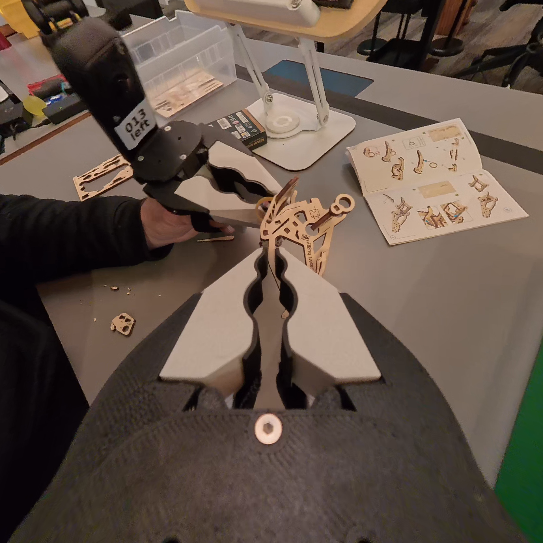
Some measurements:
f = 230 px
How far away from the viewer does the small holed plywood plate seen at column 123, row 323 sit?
about 27.5 centimeters

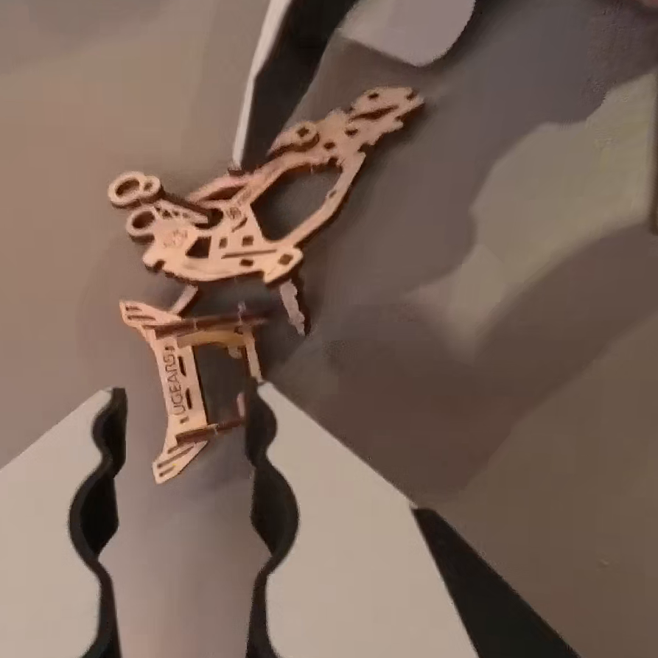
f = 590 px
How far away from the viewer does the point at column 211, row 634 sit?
about 18.2 centimeters

